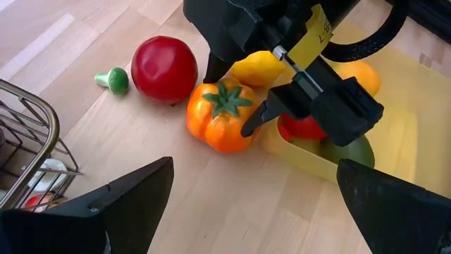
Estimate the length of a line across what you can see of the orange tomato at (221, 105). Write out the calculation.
True span ≈ 7.6 cm
Edges: (218, 150), (224, 78)
Span in pixels = √((224 − 218)² + (150 − 78)²) = 72 px
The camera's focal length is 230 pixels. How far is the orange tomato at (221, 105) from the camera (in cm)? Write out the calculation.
Depth = focal length × true span / span in pixels = 230 × 7.6 / 72 = 24.3 cm
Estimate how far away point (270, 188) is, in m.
0.27
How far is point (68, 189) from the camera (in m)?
0.22
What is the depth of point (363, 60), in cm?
31.9
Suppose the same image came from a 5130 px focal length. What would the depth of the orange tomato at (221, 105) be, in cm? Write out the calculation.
Depth = focal length × true span / span in pixels = 5130 × 7.6 / 72 = 541.5 cm
